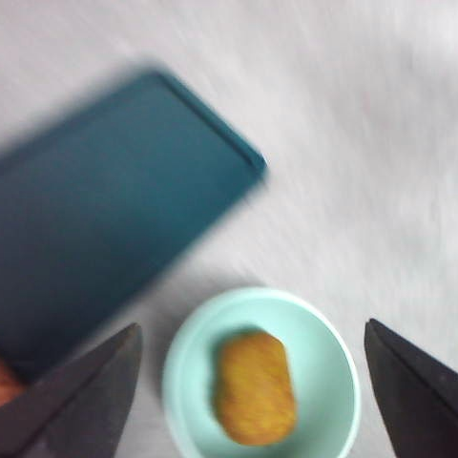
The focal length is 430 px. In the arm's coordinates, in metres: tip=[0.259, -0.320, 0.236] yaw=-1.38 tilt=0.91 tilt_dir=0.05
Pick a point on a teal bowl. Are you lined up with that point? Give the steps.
Teal bowl: at (322, 371)
Spot straight below the gripper: (205, 427)
Gap right in the image ≈ 0.081 m
Gap up in the image ≈ 0.035 m
Image right, in the arm's axes = (cos(yaw), sin(yaw)) = (cos(-1.38), sin(-1.38)) = (0.190, -0.982)
Image up, in the arm's axes = (-sin(yaw), cos(yaw)) = (0.982, 0.190)
Move = gap right × image right + gap up × image up = 0.081 × (0.190, -0.982) + 0.035 × (0.982, 0.190) = (0.050, -0.073) m
Target = tip + move = (0.259, -0.320) + (0.050, -0.073) = (0.309, -0.393) m
Length of the move = √(0.050² + (-0.073)²) = 0.088 m
Lined up (within 0.02 m)? 0.088 ≥ 0.02, so no
